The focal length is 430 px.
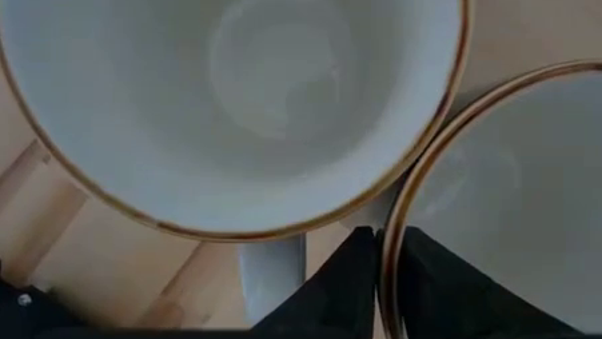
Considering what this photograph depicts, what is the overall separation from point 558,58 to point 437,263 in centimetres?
16.5

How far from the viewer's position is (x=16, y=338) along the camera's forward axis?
369 millimetres

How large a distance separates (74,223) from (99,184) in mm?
319

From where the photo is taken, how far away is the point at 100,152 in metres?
0.09

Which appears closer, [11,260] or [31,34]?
[31,34]

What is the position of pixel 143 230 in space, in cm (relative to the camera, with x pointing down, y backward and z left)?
(5.0, -36.7, 12.6)

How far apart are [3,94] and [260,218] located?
0.35 metres

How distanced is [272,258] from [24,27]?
0.219 feet

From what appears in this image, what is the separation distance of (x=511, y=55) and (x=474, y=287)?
0.526 feet

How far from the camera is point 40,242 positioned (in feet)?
1.23

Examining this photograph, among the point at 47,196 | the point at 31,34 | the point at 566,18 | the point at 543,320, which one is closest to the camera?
the point at 543,320

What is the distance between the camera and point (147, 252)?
0.37 meters

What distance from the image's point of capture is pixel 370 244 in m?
0.09

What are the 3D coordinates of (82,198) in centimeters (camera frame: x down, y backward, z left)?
(2.3, -36.6, 17.3)

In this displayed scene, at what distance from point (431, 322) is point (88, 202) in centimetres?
34.8

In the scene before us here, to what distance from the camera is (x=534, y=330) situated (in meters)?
0.06

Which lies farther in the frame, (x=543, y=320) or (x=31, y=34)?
(x=31, y=34)

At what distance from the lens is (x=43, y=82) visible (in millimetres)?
84

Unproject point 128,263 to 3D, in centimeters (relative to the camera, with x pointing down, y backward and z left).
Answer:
(7.8, -37.3, 14.0)

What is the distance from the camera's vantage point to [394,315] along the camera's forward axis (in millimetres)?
95

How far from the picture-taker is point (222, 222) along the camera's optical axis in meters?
0.09

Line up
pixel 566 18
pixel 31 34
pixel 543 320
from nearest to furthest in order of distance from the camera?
pixel 543 320 < pixel 31 34 < pixel 566 18
